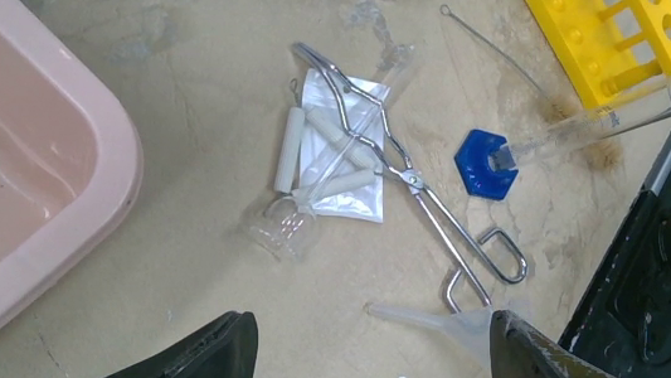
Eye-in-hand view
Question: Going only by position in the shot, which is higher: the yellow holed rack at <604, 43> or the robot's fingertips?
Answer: The yellow holed rack at <604, 43> is higher in the shot.

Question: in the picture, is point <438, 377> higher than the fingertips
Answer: Nope.

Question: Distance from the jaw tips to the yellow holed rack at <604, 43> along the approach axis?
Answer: About 363 millimetres along the axis.

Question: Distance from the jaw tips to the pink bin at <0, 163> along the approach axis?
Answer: About 124 millimetres along the axis.

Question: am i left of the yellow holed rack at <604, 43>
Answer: Yep

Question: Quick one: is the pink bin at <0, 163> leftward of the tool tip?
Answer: Yep

